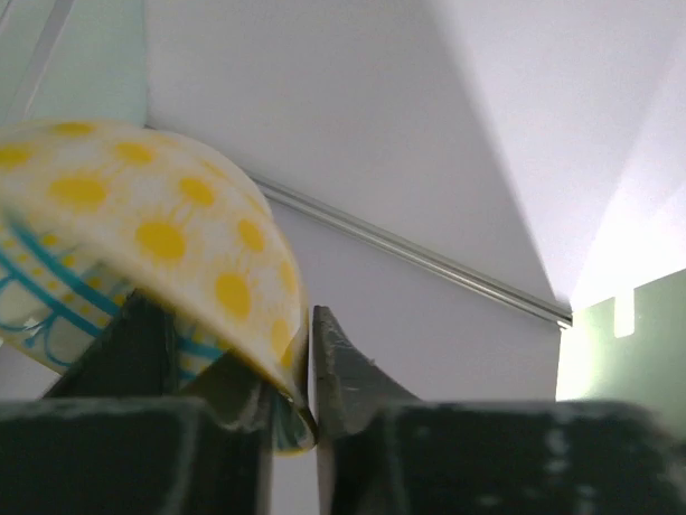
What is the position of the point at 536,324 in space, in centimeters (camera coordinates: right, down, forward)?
(39.6, 13.7, 102.2)

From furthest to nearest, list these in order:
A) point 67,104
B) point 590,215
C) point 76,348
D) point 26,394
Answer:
point 590,215 > point 26,394 > point 67,104 > point 76,348

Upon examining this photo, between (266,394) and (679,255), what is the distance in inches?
35.15

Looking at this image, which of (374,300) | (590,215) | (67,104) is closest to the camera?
(67,104)

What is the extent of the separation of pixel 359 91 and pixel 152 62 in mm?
332

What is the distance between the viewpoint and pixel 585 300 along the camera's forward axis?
976 millimetres

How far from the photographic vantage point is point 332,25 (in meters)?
0.604

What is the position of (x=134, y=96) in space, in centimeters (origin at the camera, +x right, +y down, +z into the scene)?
(-33.5, -25.9, 74.8)

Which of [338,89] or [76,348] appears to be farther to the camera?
[338,89]

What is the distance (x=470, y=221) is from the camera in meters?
0.864

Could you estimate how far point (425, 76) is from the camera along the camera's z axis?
2.077 feet

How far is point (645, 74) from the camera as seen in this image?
0.556m

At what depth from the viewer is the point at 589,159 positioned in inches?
26.69

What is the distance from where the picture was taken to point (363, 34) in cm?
60.3

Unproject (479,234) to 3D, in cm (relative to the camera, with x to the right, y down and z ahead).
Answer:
(24.4, -4.2, 89.1)

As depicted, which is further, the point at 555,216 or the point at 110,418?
the point at 555,216

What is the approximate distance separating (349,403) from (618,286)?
0.970 meters

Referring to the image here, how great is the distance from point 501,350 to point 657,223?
0.359 m

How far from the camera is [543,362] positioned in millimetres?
994

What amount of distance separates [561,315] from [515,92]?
57.0 centimetres

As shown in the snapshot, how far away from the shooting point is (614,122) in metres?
0.620

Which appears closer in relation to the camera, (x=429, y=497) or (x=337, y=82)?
(x=429, y=497)

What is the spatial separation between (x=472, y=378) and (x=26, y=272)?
88.4 centimetres
